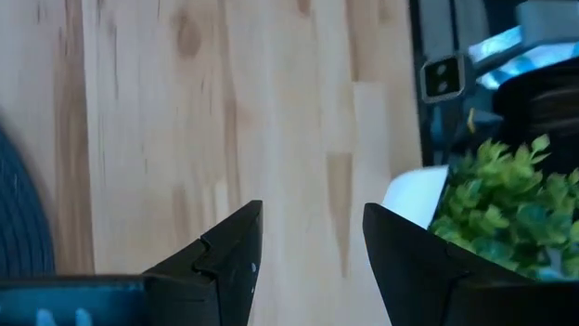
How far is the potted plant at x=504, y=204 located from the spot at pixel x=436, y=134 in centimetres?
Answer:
About 16.3 cm.
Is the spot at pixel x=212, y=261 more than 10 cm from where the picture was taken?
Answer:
No.
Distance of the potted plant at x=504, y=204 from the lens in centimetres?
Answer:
About 20.3 cm.
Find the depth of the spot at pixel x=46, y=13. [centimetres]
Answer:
About 18.6 cm.
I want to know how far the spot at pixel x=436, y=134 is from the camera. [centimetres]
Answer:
About 35.1 cm.
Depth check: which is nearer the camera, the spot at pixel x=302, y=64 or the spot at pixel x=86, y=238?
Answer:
The spot at pixel x=86, y=238.
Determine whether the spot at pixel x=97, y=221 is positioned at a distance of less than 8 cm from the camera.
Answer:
No.
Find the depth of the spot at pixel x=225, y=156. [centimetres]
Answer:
About 23.6 cm.
